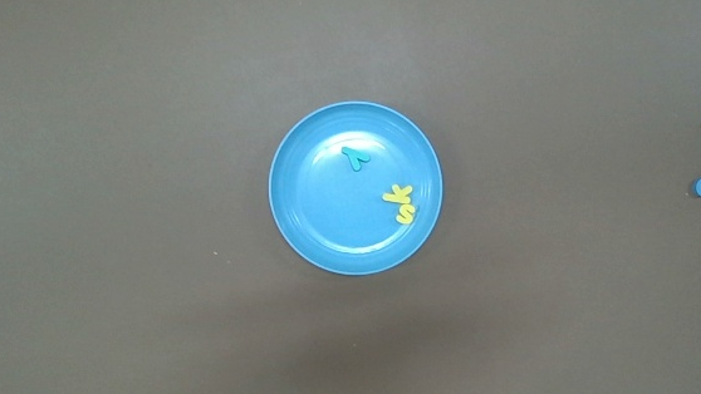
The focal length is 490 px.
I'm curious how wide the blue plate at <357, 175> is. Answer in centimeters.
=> 19.7 cm
